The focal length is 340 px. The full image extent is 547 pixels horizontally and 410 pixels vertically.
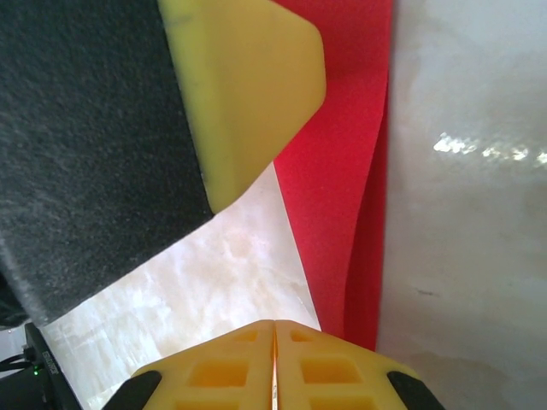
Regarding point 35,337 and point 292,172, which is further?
point 35,337

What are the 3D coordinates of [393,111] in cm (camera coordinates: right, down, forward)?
(2.8, -2.2, 7.7)

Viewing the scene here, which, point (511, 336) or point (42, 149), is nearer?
point (42, 149)

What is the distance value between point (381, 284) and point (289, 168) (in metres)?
0.041

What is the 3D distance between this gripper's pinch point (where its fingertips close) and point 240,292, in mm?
34

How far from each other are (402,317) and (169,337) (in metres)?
0.127

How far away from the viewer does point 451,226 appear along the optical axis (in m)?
0.072

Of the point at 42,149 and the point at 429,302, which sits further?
the point at 429,302

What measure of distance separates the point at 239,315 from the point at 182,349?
54mm

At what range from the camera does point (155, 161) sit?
4.0 cm

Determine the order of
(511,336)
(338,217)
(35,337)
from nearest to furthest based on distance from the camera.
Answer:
(511,336), (338,217), (35,337)

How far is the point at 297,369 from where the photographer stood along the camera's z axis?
0.212ft

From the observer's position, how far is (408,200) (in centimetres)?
7.8

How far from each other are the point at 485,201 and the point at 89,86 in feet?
0.232

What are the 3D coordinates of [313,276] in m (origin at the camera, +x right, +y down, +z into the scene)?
(0.012, 0.020, 0.099)

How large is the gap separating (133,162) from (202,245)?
0.336ft

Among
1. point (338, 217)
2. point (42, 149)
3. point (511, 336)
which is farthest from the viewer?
point (338, 217)

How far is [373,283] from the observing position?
8.6 centimetres

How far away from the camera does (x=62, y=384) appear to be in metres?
0.351

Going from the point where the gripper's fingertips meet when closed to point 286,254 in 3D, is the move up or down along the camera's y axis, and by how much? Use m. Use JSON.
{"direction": "up", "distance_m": 0.021}

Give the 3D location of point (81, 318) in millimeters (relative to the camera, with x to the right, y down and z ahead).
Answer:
(-158, 90, 273)

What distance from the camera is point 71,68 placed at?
0.104 ft

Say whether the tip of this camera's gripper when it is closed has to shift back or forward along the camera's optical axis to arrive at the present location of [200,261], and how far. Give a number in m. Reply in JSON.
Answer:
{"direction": "forward", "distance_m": 0.047}

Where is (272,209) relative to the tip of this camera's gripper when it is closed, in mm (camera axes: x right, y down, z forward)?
(-1, -35, 14)

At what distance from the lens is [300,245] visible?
0.331ft

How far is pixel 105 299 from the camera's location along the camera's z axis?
8.87 inches

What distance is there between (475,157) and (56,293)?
7.5 cm
